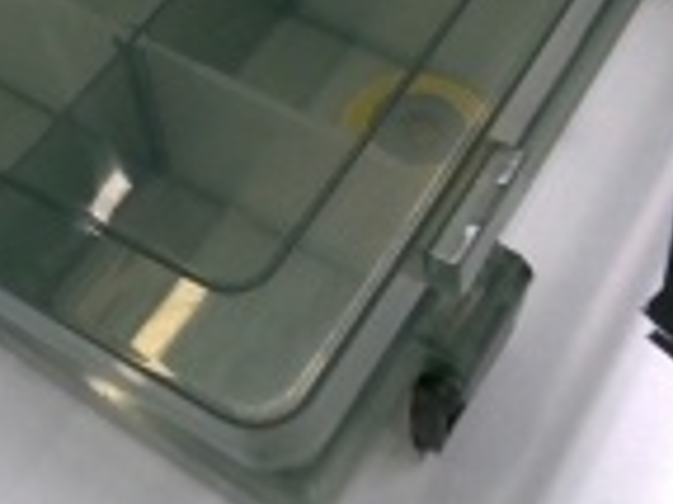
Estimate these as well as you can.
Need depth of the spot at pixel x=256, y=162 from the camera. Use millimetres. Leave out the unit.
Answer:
176
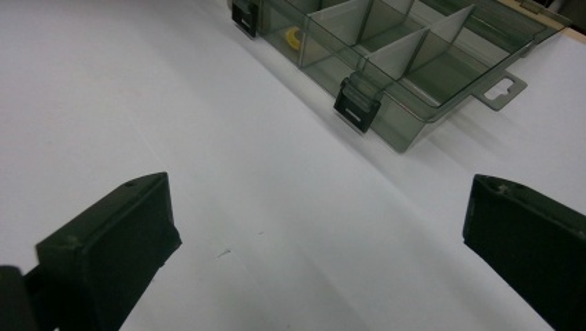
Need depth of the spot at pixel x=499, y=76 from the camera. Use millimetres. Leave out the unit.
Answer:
184
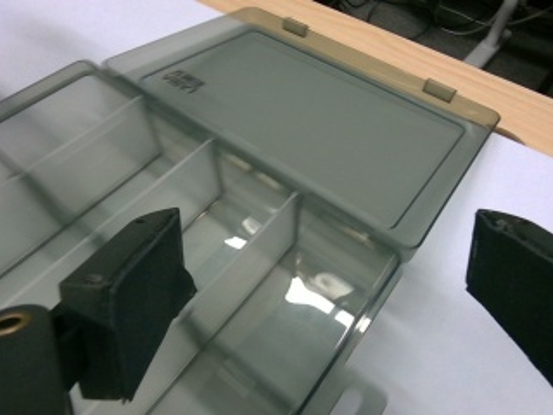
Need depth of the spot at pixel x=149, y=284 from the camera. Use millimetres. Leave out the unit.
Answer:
76
